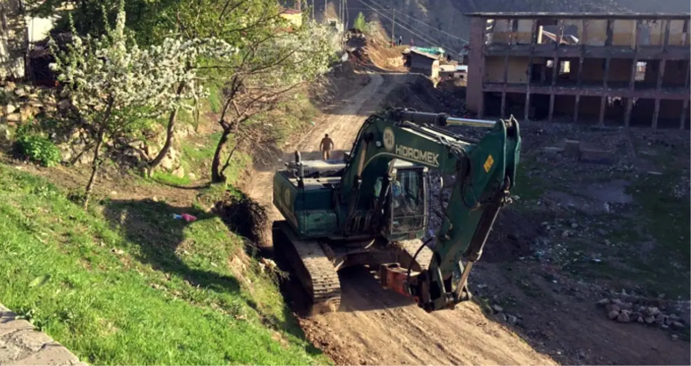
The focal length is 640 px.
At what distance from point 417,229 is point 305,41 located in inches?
343

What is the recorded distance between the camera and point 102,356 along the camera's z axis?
676cm

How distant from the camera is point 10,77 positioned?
18.6 meters

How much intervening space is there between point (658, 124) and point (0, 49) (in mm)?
37912

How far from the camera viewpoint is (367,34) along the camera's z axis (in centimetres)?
7156

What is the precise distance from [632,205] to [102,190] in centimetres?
2172

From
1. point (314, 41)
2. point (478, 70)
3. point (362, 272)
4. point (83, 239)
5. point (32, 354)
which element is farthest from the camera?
point (478, 70)

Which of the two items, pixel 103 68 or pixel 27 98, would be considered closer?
pixel 103 68

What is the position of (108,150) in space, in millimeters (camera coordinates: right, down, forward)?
(-6561, -899, 17578)

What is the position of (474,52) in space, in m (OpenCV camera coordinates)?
(8.64, -8.71, 42.59)

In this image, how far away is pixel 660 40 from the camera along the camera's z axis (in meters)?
41.3

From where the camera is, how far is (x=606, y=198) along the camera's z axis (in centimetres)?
2805

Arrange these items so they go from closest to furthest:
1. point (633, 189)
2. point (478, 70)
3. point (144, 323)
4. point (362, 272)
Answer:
point (144, 323) → point (362, 272) → point (633, 189) → point (478, 70)

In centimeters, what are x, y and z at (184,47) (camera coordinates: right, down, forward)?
(-383, -323, 1515)

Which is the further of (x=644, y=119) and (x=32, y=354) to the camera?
(x=644, y=119)

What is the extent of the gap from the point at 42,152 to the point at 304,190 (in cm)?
653

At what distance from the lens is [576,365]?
13.5 metres

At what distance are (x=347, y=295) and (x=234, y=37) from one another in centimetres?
843

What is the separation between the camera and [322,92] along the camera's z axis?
40.0 m

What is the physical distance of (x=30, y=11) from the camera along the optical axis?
62.6 feet

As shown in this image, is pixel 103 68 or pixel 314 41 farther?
pixel 314 41

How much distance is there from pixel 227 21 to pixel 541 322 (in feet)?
39.1

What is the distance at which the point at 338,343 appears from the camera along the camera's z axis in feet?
41.5
